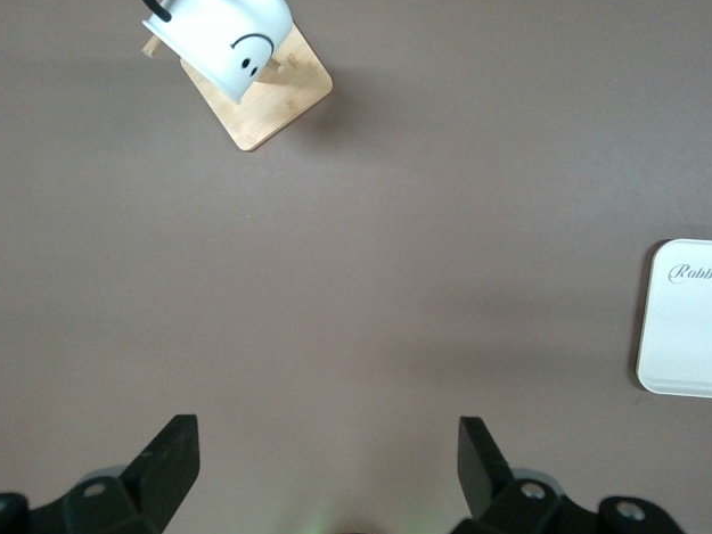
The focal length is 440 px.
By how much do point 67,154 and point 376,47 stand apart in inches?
18.73

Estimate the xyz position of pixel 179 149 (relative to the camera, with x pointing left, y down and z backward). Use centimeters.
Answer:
(25.5, -17.0, -63.9)

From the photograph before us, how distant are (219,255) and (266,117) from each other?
209 millimetres

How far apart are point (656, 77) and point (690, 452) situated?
533 mm

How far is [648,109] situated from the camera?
1.937ft

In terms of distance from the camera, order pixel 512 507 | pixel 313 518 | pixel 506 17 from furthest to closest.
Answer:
1. pixel 313 518
2. pixel 506 17
3. pixel 512 507

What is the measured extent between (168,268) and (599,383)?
658mm

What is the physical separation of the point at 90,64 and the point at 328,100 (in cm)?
34.9

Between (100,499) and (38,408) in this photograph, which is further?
(38,408)

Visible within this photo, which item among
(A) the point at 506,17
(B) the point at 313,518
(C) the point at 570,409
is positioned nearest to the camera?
(A) the point at 506,17

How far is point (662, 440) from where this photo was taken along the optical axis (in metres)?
0.637

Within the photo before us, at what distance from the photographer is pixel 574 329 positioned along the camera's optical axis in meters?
0.628

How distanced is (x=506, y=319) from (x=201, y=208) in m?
0.471

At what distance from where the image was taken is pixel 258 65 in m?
0.388

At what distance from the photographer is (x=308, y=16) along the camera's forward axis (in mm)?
607

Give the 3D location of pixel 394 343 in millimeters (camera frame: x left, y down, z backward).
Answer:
(-57, 112, -648)

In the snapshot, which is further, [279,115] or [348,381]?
[348,381]

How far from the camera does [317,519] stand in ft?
2.254

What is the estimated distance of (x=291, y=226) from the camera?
640mm

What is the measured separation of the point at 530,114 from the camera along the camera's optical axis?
0.602m

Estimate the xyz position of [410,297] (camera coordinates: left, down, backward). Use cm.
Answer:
(-7.9, 4.5, -64.0)

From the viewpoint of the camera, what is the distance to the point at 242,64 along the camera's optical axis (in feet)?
1.223

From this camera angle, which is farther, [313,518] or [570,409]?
[313,518]
